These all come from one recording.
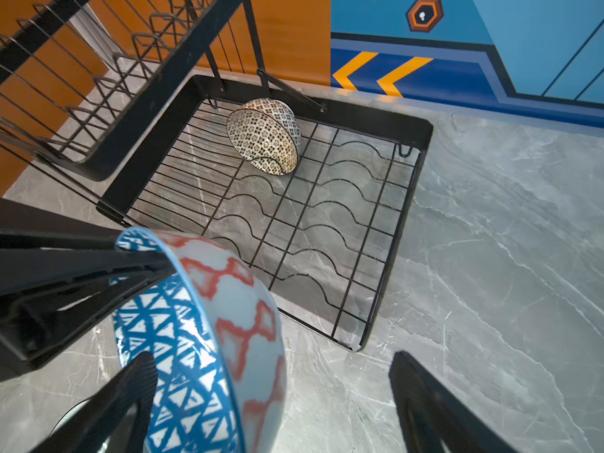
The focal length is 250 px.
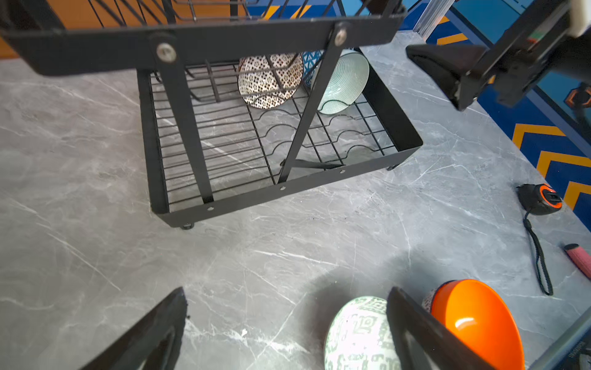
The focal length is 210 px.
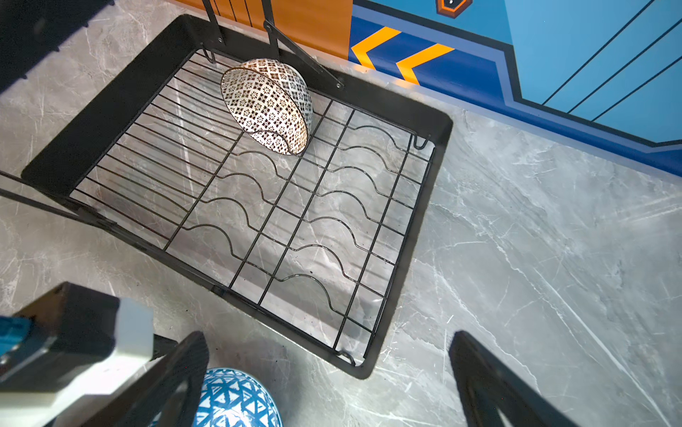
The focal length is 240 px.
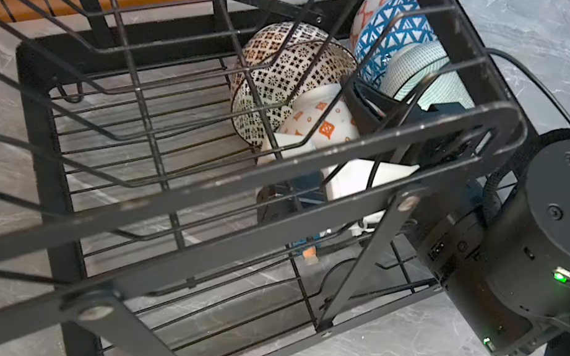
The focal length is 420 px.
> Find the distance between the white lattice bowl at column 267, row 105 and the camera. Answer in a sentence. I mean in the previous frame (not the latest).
The estimated depth of the white lattice bowl at column 267, row 105 from the camera is 13.0 inches.
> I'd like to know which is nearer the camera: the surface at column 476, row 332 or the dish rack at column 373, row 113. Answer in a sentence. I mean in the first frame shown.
Looking at the surface at column 476, row 332 and the dish rack at column 373, row 113, the camera sits closer to the surface at column 476, row 332.
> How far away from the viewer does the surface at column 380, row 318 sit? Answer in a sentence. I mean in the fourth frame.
The surface at column 380, row 318 lies at roughly 13.9 inches from the camera.
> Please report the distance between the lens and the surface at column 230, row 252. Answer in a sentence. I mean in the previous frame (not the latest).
The camera sees the surface at column 230, row 252 at a depth of 11.6 inches.
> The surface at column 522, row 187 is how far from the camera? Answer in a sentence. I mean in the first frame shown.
The range from the camera to the surface at column 522, row 187 is 14.6 inches.
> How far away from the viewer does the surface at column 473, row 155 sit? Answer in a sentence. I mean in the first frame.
From where the picture was taken, the surface at column 473, row 155 is about 15.6 inches away.
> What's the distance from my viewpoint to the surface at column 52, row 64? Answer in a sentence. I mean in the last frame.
From the lens, the surface at column 52, row 64 is about 15.7 inches away.
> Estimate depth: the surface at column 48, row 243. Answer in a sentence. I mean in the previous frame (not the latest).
Along the camera's viewing axis, the surface at column 48, row 243 is 11.8 inches out.
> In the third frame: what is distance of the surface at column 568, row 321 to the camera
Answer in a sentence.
Along the camera's viewing axis, the surface at column 568, row 321 is 11.0 inches out.
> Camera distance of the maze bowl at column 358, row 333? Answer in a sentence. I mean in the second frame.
The camera is separated from the maze bowl at column 358, row 333 by 10.9 inches.
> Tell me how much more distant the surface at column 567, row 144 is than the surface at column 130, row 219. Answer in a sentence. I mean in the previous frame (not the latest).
The front-to-back separation from the surface at column 130, row 219 back to the surface at column 567, row 144 is 2.3 inches.
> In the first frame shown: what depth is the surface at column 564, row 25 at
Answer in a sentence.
Relative to the camera, the surface at column 564, row 25 sits at a depth of 13.0 inches.
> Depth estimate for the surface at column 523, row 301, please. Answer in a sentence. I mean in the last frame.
As far as I can tell, the surface at column 523, row 301 is 6.8 inches from the camera.
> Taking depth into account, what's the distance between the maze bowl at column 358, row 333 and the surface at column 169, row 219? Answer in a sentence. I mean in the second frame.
The maze bowl at column 358, row 333 and the surface at column 169, row 219 sit about 11.0 inches from each other.
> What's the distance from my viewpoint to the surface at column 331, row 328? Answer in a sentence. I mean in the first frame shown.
Looking through the camera, the surface at column 331, row 328 is about 12.8 inches away.
